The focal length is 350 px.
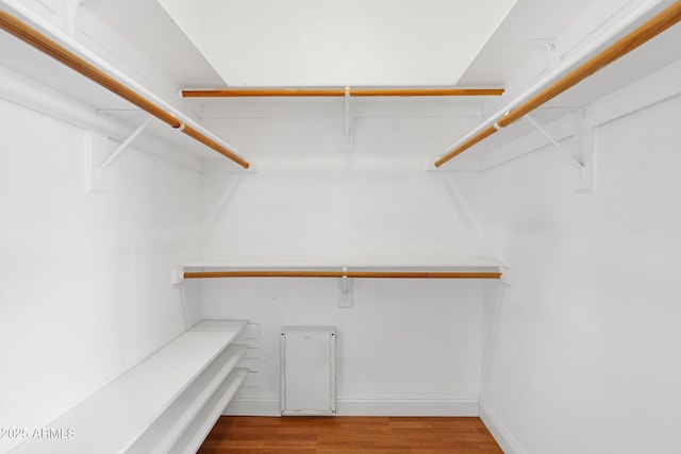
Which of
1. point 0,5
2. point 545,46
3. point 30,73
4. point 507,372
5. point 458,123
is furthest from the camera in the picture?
point 458,123

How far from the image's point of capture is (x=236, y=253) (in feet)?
7.13

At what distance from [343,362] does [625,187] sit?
170 cm

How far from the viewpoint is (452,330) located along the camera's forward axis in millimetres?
2160

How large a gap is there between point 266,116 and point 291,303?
1159mm

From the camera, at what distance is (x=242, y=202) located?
217cm

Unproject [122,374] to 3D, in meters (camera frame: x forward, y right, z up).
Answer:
(1.33, -0.82, -0.56)

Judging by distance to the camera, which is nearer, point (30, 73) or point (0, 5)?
point (0, 5)

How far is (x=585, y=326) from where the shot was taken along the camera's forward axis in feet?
3.91

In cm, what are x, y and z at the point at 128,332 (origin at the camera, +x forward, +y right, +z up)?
(136, -82, -41)

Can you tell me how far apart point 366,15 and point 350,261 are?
1.51m

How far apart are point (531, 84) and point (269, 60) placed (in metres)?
1.48

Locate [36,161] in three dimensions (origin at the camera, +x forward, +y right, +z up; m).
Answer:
(0.97, -0.84, 0.18)

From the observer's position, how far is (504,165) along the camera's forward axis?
1862mm

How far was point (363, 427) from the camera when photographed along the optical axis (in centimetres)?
202

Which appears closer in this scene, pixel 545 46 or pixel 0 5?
pixel 0 5

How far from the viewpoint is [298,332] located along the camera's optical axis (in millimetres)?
2105

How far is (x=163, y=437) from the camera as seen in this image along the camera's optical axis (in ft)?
3.96

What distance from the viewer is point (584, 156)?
1.20m

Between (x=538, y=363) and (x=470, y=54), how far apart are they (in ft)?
5.82

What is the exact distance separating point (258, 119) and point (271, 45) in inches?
18.5

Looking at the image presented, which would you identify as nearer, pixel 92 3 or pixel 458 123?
pixel 92 3

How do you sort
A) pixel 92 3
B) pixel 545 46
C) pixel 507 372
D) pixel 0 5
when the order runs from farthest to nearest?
pixel 507 372 → pixel 545 46 → pixel 92 3 → pixel 0 5
